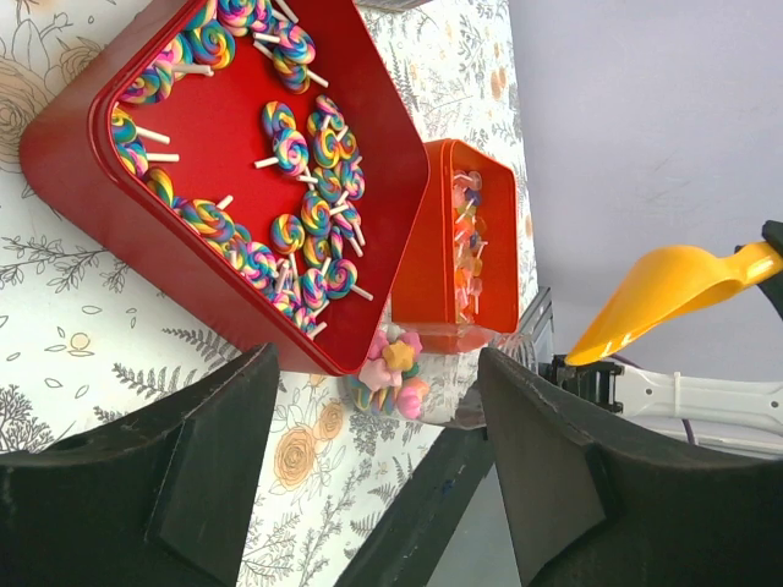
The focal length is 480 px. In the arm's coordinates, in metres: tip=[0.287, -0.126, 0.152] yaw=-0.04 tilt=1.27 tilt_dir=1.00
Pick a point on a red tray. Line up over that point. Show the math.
Red tray: at (71, 165)
Going straight down, the gripper lands at: (126, 348)
Gap right in the picture ≈ -0.047 m
Gap up in the picture ≈ 0.065 m
Picture right, in the arm's axes = (cos(yaw), sin(yaw)) = (cos(-0.04), sin(-0.04)) = (0.999, -0.040)
Picture up, in the arm's axes = (-sin(yaw), cos(yaw)) = (0.040, 0.999)
Move = gap right × picture right + gap up × picture up = -0.047 × (0.999, -0.040) + 0.065 × (0.040, 0.999) = (-0.044, 0.067) m
New position = tip + move = (0.287, -0.126) + (-0.044, 0.067) = (0.243, -0.059) m
Length of the move = √((-0.044)² + 0.067²) = 0.080 m
Lined up already (within 0.02 m)? 0.080 ≥ 0.02, so no
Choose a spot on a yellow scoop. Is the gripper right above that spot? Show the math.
Yellow scoop: at (678, 280)
Going straight down, the gripper lands at: (126, 348)
Gap right in the picture ≈ 0.196 m
Gap up in the picture ≈ 0.041 m
Picture right, in the arm's axes = (cos(yaw), sin(yaw)) = (cos(-0.04), sin(-0.04)) = (0.999, -0.040)
Picture up, in the arm's axes = (-sin(yaw), cos(yaw)) = (0.040, 0.999)
Move = gap right × picture right + gap up × picture up = 0.196 × (0.999, -0.040) + 0.041 × (0.040, 0.999) = (0.197, 0.033) m
New position = tip + move = (0.287, -0.126) + (0.197, 0.033) = (0.484, -0.093) m
Length of the move = √(0.197² + 0.033²) = 0.200 m
Lined up (within 0.02 m)? 0.200 ≥ 0.02, so no
